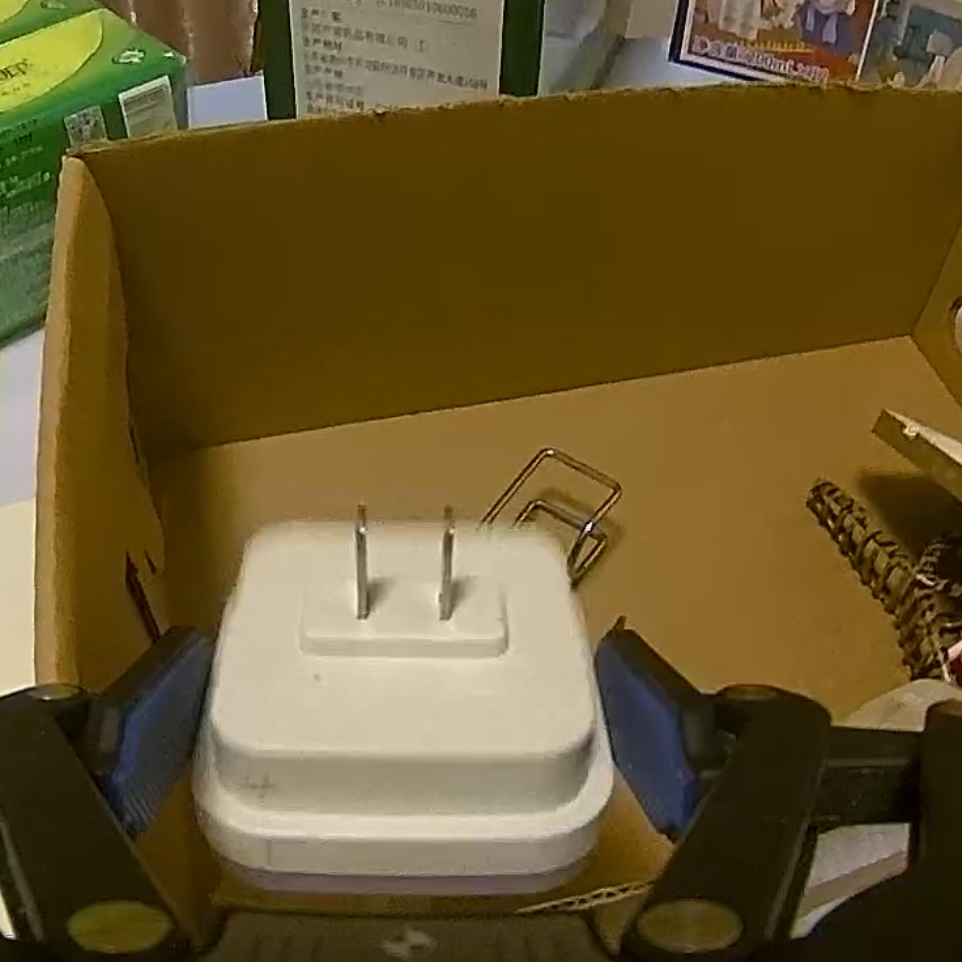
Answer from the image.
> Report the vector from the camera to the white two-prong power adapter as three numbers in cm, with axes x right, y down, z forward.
(0.0, 4.1, 12.2)
